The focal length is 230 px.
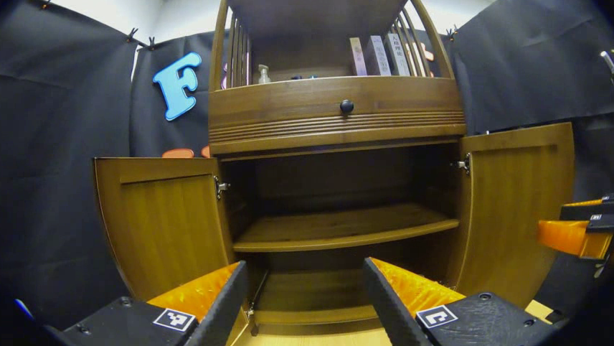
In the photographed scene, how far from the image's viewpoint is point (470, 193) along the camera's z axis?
0.41 m

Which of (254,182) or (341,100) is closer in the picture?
(341,100)

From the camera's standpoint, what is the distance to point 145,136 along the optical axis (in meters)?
0.85

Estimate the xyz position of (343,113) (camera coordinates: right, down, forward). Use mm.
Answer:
(70, -130, 422)

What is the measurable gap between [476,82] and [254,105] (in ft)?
3.95

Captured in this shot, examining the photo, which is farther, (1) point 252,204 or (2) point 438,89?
(1) point 252,204

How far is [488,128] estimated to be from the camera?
0.90m

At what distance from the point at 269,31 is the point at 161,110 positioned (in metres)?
0.63

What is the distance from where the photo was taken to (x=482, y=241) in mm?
367

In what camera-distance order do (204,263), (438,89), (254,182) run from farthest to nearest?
(254,182)
(438,89)
(204,263)

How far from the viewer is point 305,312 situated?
1.663ft

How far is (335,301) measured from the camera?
22.16 inches

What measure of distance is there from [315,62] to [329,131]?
0.55m

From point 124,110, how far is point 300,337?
46.83 inches

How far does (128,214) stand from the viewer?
20.2cm

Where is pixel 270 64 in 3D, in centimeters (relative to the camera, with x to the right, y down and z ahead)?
(-14.4, -47.5, 79.3)

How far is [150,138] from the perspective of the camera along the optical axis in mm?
864

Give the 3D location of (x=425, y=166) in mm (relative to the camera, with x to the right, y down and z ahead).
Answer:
(364, -18, 638)

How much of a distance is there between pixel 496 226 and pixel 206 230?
560mm

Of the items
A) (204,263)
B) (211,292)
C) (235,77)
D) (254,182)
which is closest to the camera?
(211,292)

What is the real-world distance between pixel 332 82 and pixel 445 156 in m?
0.35

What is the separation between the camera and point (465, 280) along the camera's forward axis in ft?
1.34

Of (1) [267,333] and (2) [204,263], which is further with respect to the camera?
(1) [267,333]
